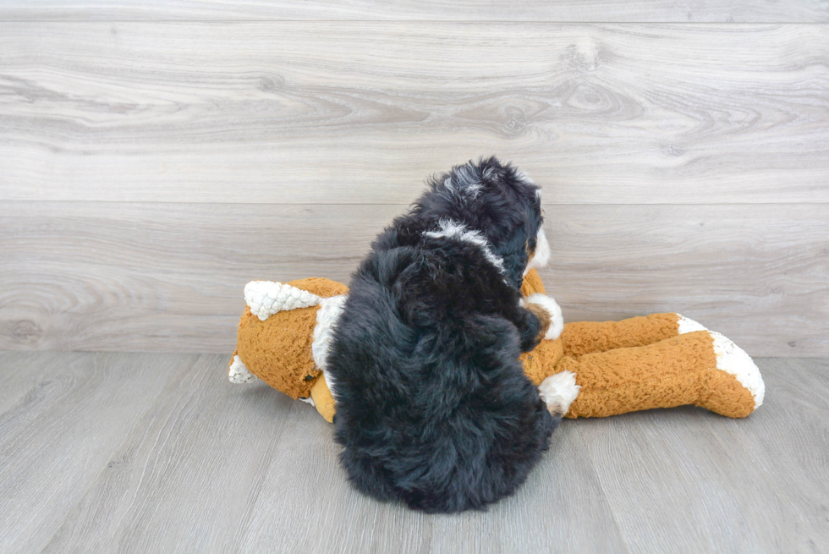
* **the fluffy puppy at (446,348) real width:** 17.8 cm
* **nearer to lens (the plush toy / the fluffy puppy at (446,348)):** The fluffy puppy
* **object length the plush toy:** 50.5 cm
* **dist the fluffy puppy at (446,348) to the plush toy at (567,359):** 19.3 cm
